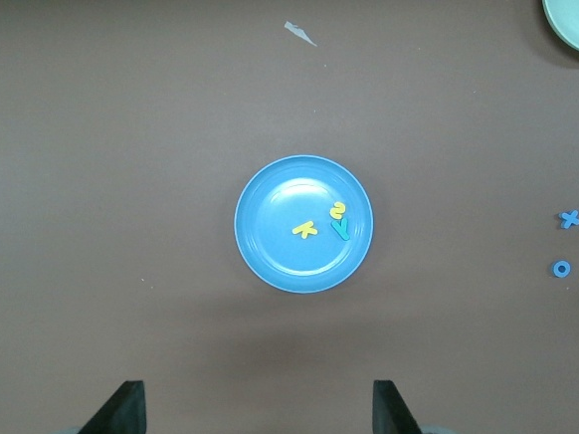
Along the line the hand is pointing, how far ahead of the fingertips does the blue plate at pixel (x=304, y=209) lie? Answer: 40.8 centimeters
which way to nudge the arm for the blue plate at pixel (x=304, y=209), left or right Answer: right
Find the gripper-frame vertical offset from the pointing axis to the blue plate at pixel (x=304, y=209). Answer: 7.6 centimeters up
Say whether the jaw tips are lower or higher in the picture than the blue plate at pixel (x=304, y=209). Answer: lower
